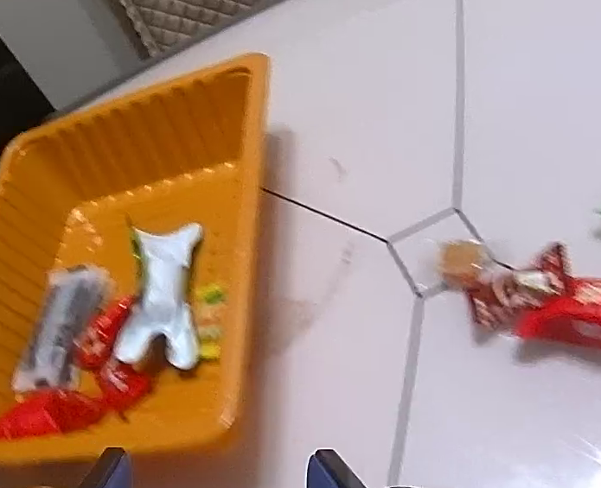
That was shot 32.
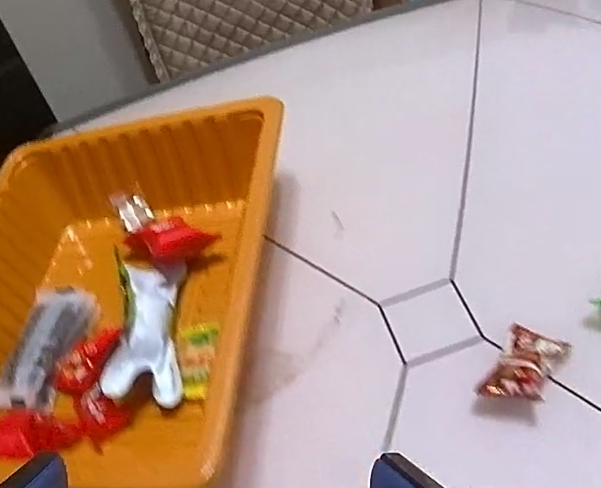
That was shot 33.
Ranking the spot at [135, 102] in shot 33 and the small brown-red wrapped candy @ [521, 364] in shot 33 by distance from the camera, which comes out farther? The spot at [135, 102] in shot 33.
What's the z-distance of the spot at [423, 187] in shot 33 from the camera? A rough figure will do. Its depth is about 43 centimetres.
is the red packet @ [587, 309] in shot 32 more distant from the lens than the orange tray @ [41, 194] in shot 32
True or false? False
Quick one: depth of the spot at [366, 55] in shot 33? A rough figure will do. The camera is 57 centimetres from the spot at [366, 55] in shot 33.
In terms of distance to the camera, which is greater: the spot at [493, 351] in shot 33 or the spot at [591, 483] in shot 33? That's the spot at [493, 351] in shot 33.
